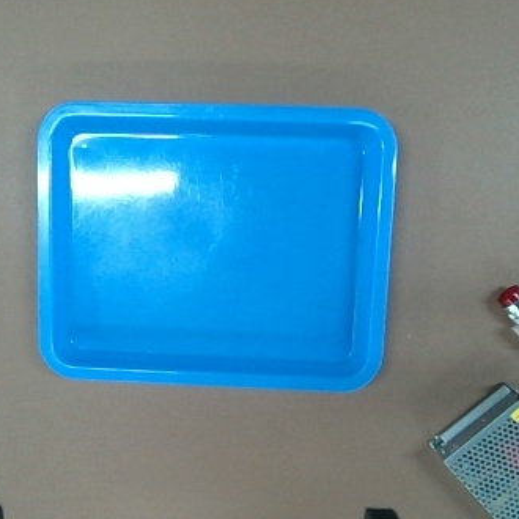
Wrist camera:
the blue tray - width: 335 mm
the blue tray camera depth: 603 mm
